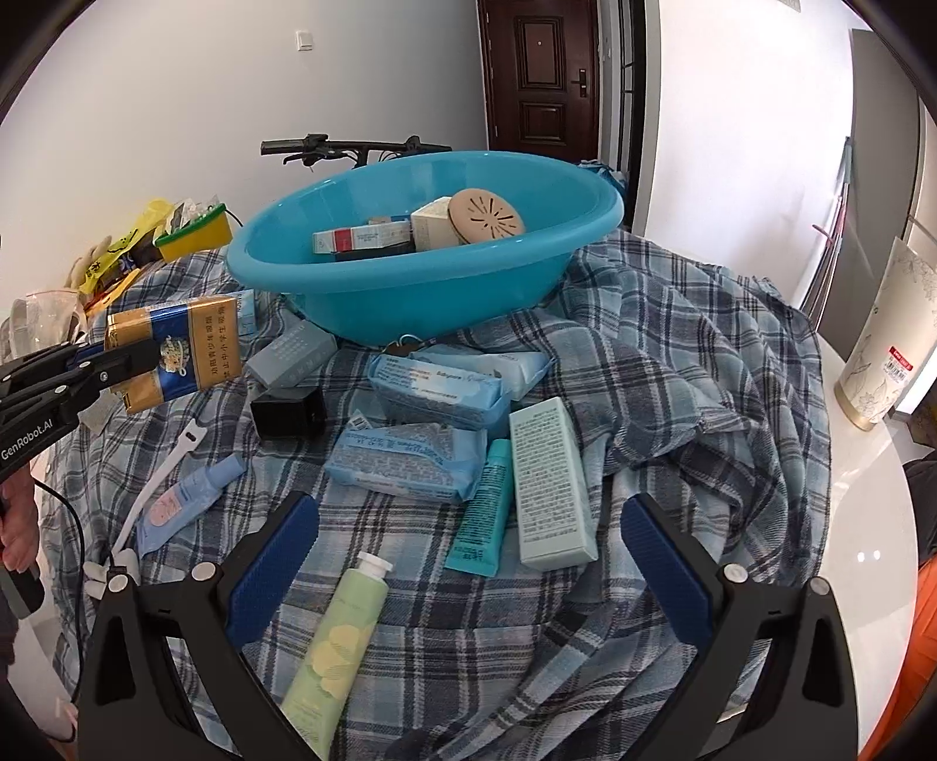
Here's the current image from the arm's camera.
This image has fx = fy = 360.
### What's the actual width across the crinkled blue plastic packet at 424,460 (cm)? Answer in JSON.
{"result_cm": 3.8}

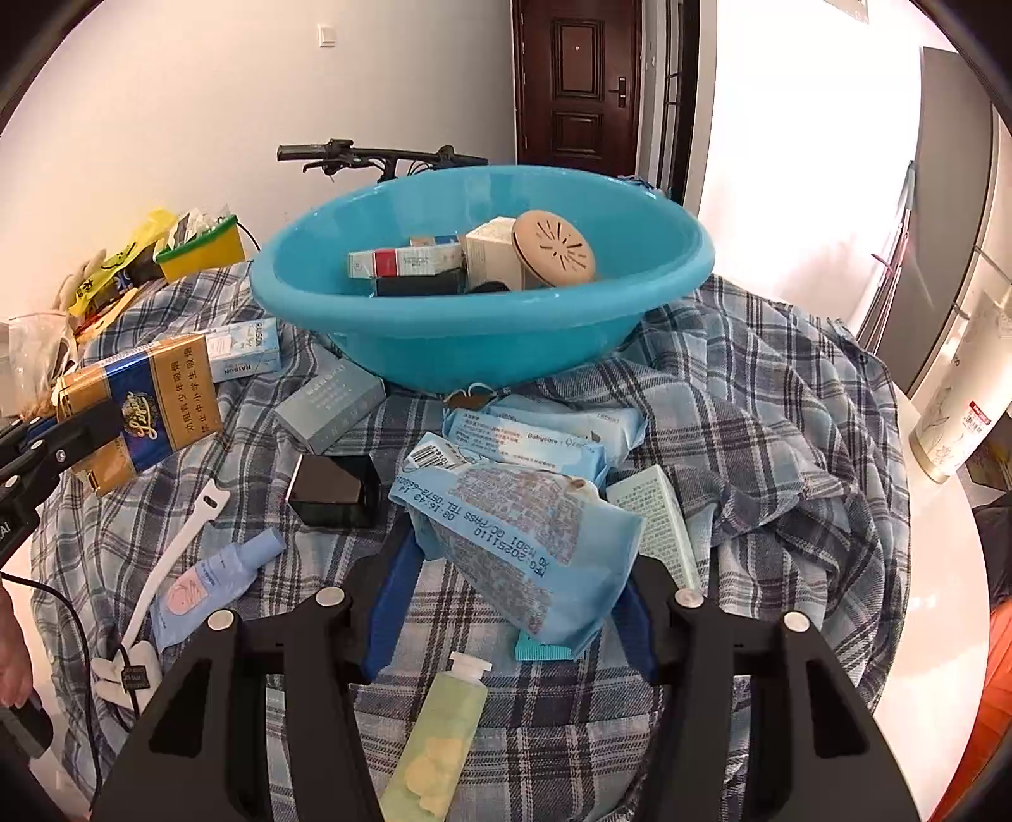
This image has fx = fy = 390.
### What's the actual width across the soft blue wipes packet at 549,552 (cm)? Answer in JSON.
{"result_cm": 3.6}

